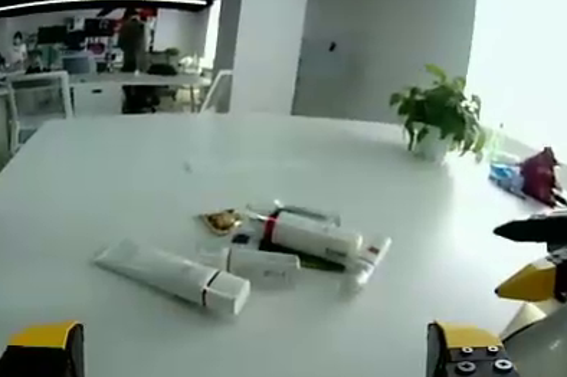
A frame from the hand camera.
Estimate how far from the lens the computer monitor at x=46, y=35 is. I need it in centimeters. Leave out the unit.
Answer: 389.5
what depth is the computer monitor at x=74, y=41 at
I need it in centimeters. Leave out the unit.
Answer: 416.7
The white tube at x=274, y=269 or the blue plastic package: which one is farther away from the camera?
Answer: blue plastic package
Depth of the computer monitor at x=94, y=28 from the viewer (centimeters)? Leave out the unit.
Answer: 421.3
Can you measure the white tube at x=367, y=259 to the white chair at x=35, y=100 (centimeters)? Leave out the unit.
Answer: 203.1
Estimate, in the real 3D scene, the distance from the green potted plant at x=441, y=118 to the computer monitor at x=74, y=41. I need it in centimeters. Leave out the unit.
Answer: 551.4
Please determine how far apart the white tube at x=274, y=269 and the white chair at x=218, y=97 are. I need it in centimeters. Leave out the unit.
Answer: 197.3
